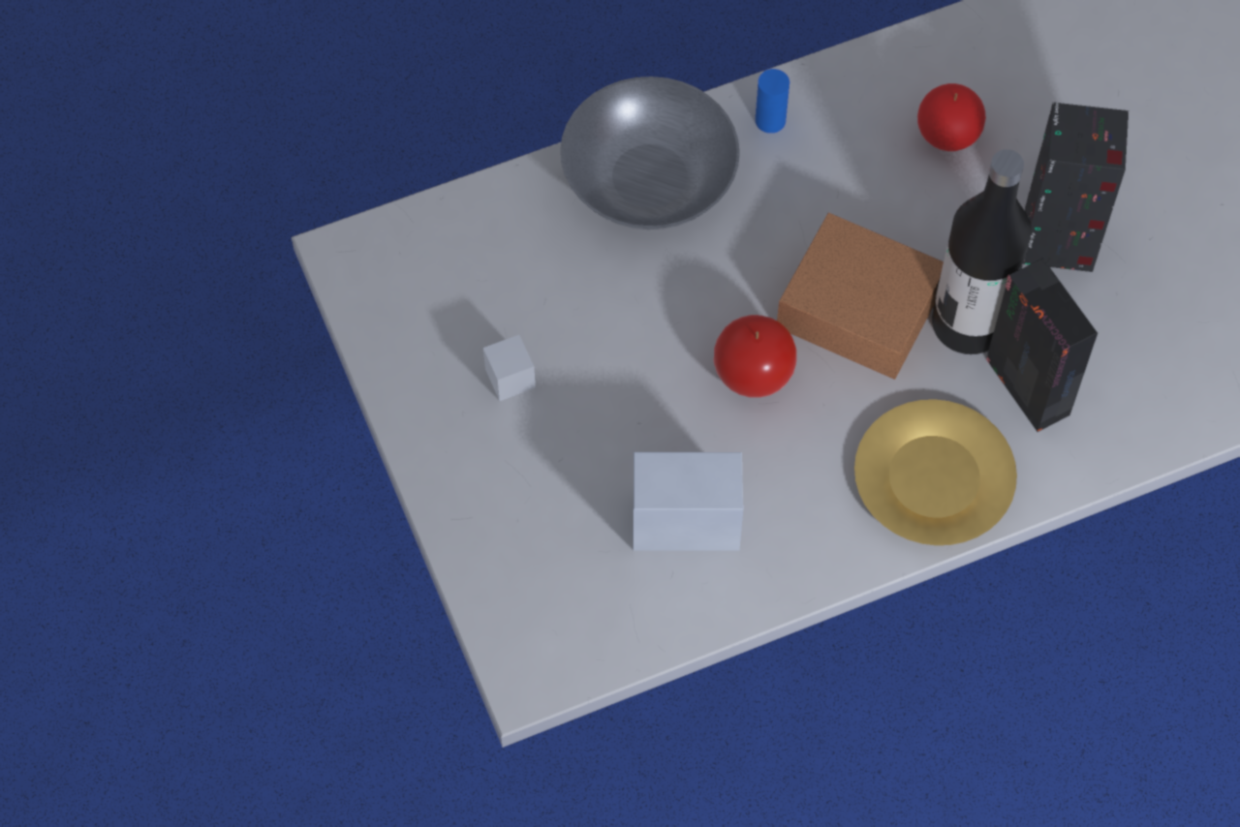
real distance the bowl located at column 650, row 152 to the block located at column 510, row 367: 1 ft
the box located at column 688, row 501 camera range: 8 ft
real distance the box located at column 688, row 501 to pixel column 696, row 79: 4 ft
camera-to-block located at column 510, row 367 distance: 8 ft
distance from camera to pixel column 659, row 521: 8 ft
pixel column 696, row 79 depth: 12 ft
